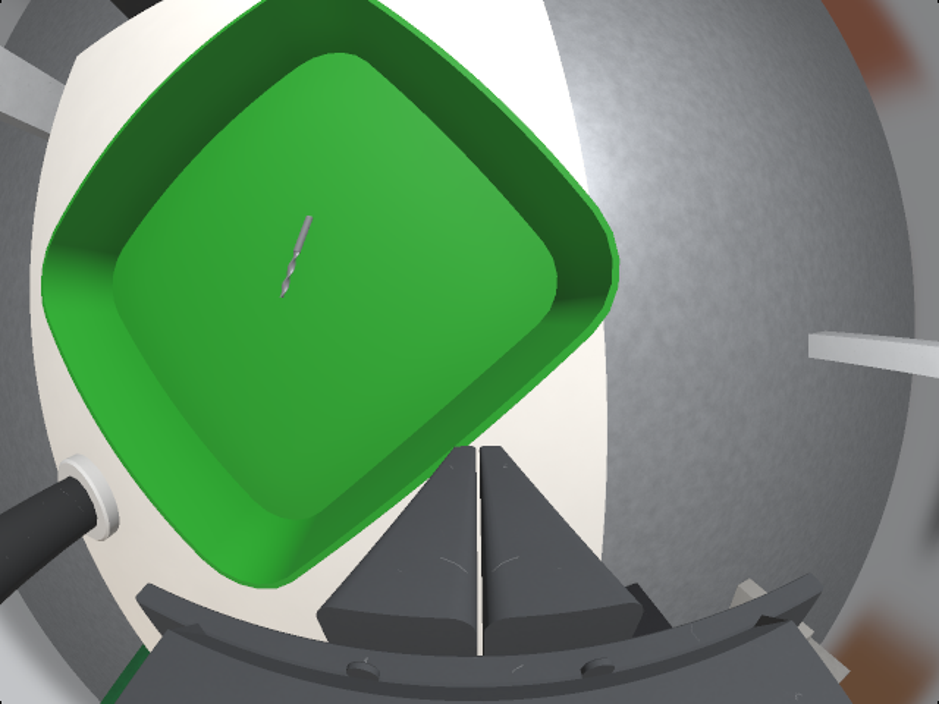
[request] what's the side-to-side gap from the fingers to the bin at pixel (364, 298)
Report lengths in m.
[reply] Left 0.070m
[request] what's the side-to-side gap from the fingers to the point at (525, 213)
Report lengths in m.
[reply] Right 0.031m
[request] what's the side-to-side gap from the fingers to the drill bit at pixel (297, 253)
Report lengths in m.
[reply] Left 0.114m
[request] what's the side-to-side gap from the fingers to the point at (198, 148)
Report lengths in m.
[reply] Left 0.206m
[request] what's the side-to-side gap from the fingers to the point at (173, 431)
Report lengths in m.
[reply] Left 0.211m
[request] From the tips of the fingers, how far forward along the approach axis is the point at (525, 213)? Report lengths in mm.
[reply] 119mm
